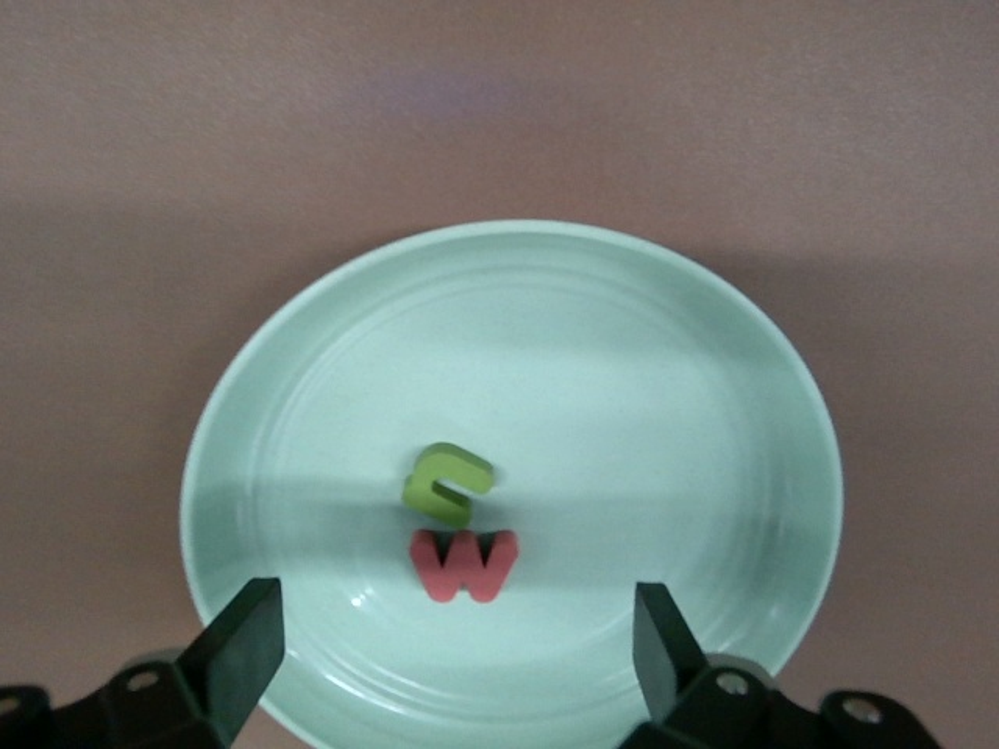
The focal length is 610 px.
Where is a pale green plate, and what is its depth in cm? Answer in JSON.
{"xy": [647, 417], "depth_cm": 19.4}
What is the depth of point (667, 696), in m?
0.117
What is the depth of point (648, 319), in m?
0.181
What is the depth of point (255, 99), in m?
0.164
